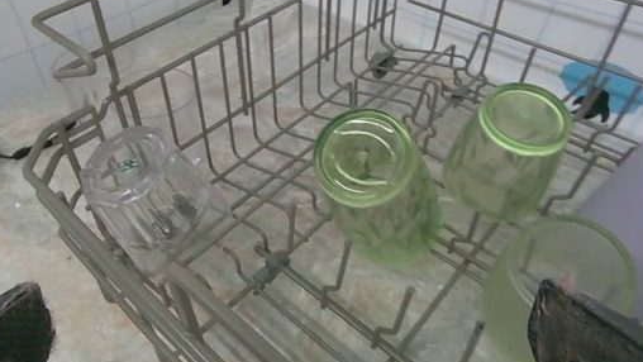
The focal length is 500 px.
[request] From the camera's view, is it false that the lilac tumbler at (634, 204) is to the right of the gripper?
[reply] No.
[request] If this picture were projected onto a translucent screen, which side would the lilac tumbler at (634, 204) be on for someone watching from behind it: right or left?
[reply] Left.
